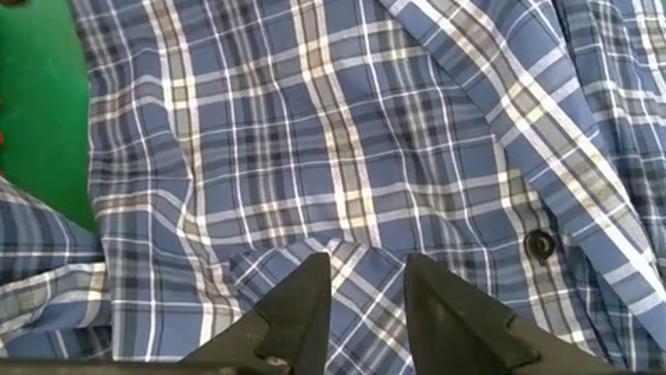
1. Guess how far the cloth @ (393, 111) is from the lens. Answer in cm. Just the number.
28.8
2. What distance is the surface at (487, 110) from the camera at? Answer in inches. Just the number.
10.6
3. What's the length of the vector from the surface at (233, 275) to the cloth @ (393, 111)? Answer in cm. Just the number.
14.1
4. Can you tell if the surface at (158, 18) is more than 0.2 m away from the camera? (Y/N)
Y
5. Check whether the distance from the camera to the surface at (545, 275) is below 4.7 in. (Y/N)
N
